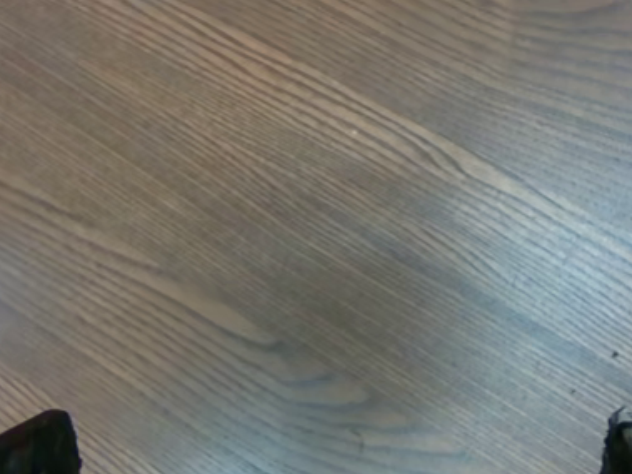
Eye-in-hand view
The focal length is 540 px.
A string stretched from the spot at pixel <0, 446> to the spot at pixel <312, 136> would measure 292 millimetres.
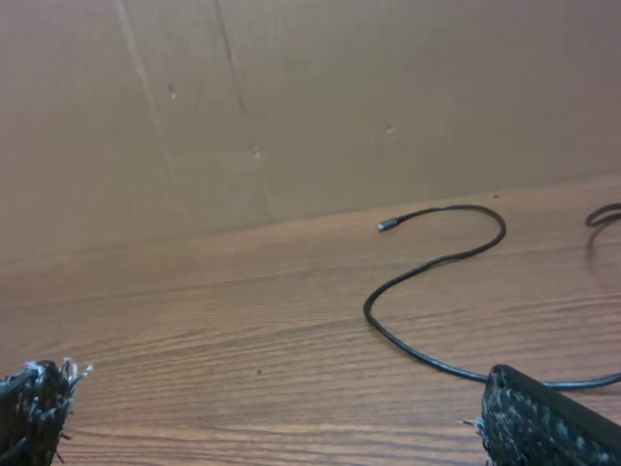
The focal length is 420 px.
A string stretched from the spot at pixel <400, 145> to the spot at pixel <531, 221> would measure 191 millimetres.
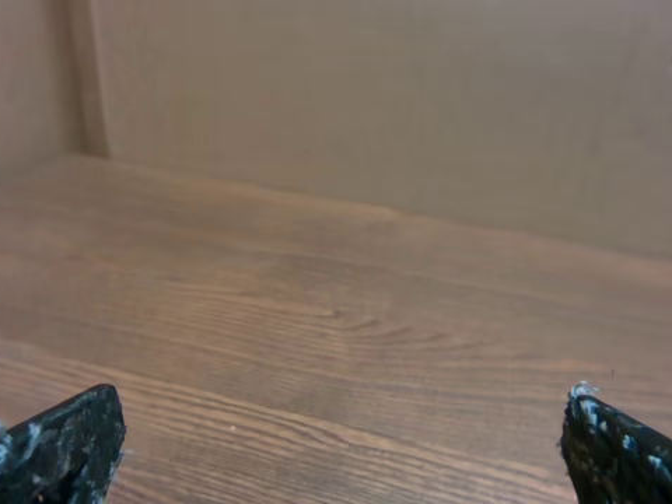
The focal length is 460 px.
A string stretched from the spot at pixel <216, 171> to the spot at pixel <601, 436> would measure 645 millimetres.
